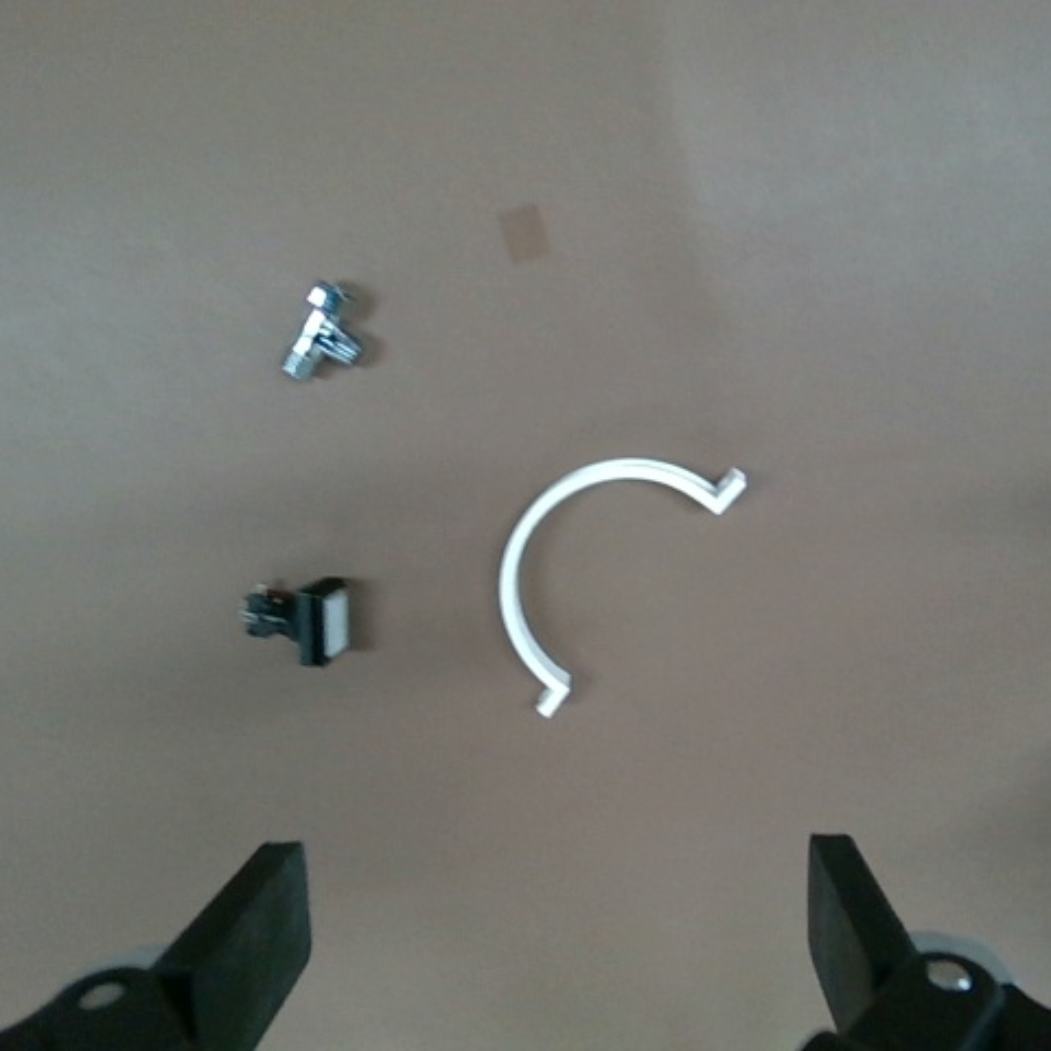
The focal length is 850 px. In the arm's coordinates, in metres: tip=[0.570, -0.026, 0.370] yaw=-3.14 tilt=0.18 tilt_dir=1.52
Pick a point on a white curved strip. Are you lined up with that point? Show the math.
White curved strip: at (712, 493)
Going straight down, the gripper lands at: (603, 479)
Offset right in the image ≈ 0.067 m
Offset up in the image ≈ -0.010 m
Image right, in the arm's axes = (cos(yaw), sin(yaw)) = (cos(-3.14), sin(-3.14)) = (-1.000, -0.002)
Image up, in the arm's axes = (-sin(yaw), cos(yaw)) = (0.002, -1.000)
Move = offset right × image right + offset up × image up = 0.067 × (-1.000, -0.002) + (-0.010) × (0.002, -1.000) = (-0.067, 0.010) m
Target = tip + move = (0.570, -0.026) + (-0.067, 0.010) = (0.503, -0.016) m
Length of the move = √((-0.067)² + 0.010²) = 0.068 m
Lined up (within 0.02 m)? 0.068 ≥ 0.02, so no
